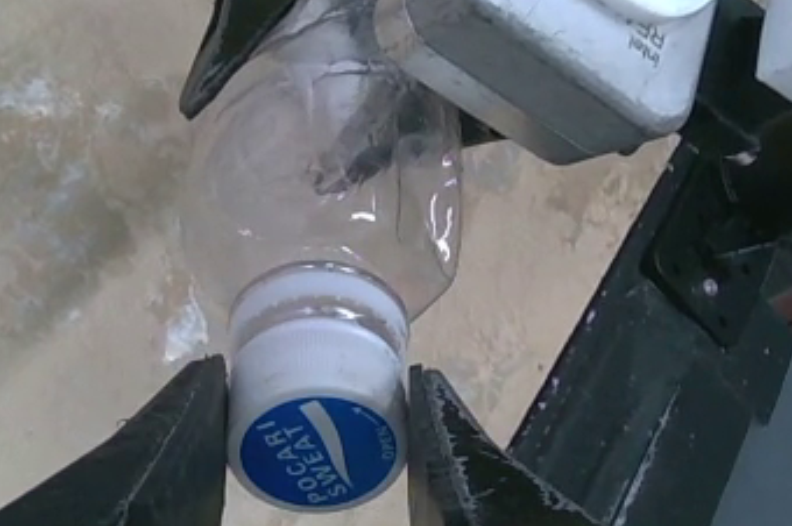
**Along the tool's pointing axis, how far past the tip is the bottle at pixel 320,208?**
Around 3.4 cm.

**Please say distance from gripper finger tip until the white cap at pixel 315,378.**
Around 0.9 cm.

